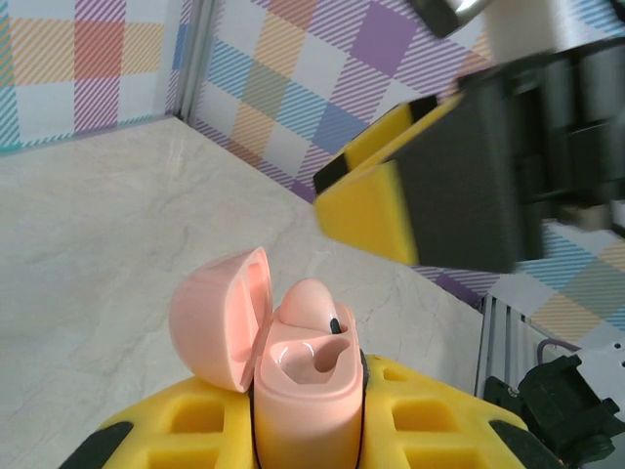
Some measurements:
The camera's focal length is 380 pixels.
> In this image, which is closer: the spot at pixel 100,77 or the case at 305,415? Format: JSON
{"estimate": "case at 305,415"}
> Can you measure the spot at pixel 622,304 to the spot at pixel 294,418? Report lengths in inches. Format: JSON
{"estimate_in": 31.0}
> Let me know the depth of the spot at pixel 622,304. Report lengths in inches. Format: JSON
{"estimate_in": 25.0}
